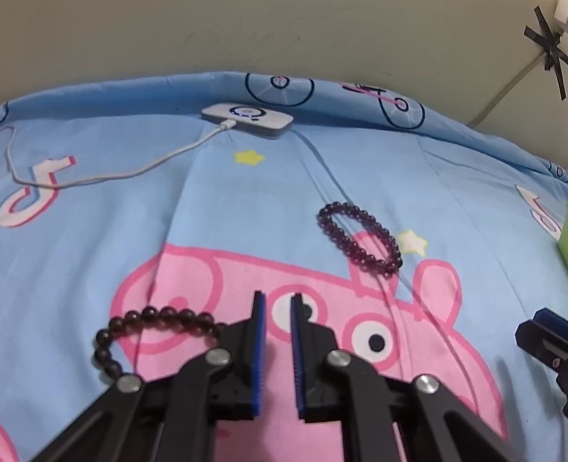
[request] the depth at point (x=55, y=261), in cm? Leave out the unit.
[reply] 13.9
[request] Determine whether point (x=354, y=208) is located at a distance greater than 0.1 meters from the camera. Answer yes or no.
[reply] Yes
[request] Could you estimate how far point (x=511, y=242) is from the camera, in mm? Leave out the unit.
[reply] 222
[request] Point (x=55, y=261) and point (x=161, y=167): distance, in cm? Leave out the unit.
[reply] 11.8
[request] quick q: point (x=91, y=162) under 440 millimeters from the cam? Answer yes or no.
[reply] Yes
